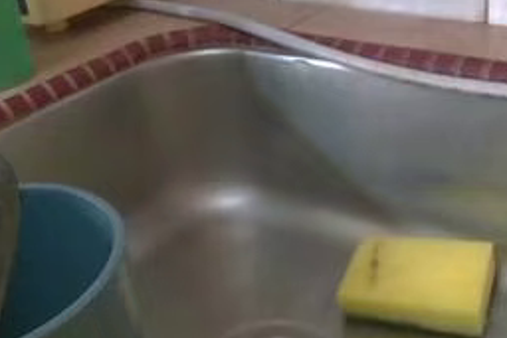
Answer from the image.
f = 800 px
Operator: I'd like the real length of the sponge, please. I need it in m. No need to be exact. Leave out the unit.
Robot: 0.10
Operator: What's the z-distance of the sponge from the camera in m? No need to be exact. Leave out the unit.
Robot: 0.54
